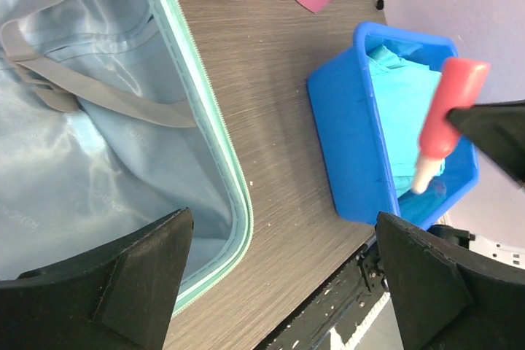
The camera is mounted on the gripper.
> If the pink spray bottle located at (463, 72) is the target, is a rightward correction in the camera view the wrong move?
no
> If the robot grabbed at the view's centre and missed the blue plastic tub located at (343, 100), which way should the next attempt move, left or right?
right
